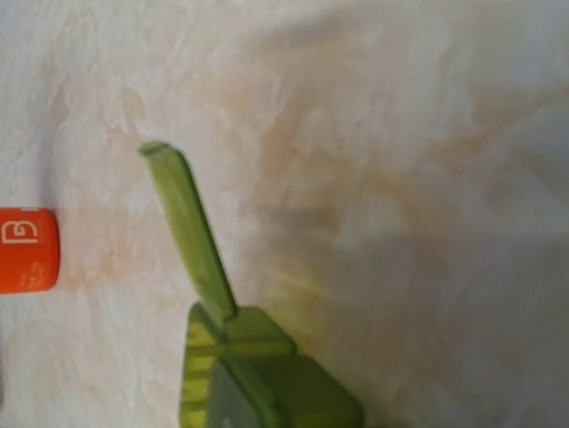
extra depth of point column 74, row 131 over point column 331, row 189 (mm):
141
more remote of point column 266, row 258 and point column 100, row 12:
point column 100, row 12
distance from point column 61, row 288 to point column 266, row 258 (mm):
193
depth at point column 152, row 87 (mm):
190
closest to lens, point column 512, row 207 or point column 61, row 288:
point column 512, row 207
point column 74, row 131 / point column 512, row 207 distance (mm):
239
